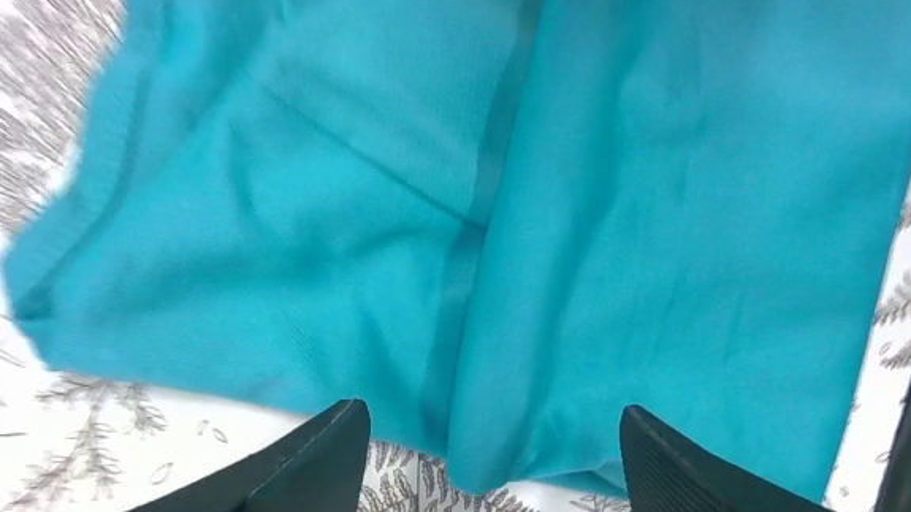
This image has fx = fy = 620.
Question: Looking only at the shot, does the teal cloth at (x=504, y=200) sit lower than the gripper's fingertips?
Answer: no

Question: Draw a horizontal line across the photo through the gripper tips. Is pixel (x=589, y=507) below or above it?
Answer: below

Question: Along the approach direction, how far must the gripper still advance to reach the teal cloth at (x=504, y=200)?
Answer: about 6.4 cm

